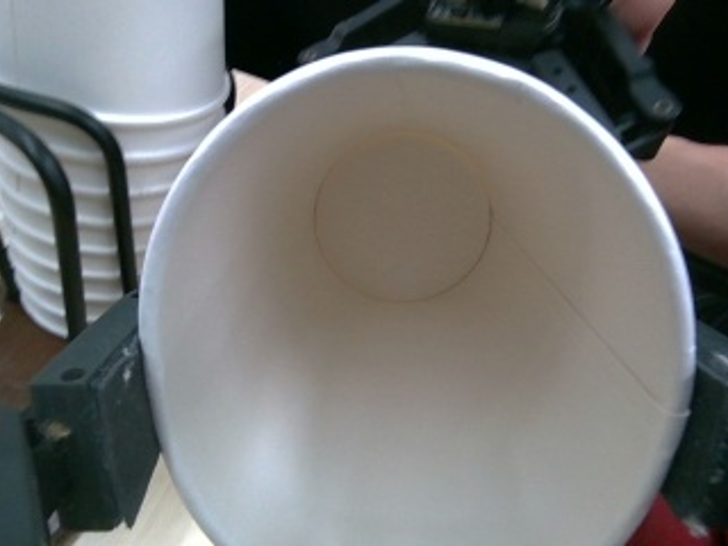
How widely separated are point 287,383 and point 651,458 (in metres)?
0.067

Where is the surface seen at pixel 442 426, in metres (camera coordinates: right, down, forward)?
(0.016, 0.032, 0.104)

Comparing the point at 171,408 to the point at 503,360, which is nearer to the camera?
the point at 171,408

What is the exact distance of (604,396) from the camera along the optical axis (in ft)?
0.265

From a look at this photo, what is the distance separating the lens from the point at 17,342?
0.209m

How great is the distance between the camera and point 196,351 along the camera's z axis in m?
0.083

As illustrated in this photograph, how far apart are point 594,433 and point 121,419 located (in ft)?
0.236

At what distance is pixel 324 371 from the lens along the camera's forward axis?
11.8cm

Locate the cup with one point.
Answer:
(415, 299)

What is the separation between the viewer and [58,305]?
206 mm

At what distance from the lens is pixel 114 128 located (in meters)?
0.158

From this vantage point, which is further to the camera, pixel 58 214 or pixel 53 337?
pixel 53 337

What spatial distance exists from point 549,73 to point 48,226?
19.2 cm

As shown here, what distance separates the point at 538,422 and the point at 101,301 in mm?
185

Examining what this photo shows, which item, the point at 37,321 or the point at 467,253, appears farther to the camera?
the point at 37,321

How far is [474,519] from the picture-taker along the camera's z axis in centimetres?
8.7

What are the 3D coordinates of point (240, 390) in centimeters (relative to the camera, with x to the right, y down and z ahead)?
(-2.4, 2.3, 9.4)

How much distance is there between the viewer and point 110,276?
197 mm
